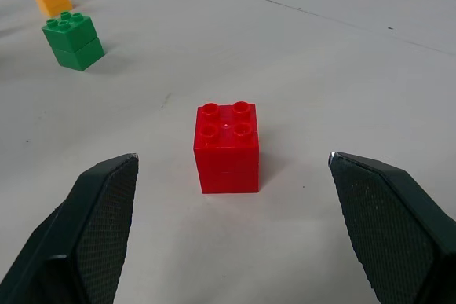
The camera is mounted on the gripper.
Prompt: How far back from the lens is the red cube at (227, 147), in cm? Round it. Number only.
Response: 14

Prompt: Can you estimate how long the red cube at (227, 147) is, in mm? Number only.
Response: 44

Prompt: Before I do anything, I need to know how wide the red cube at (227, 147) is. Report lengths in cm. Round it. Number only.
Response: 3

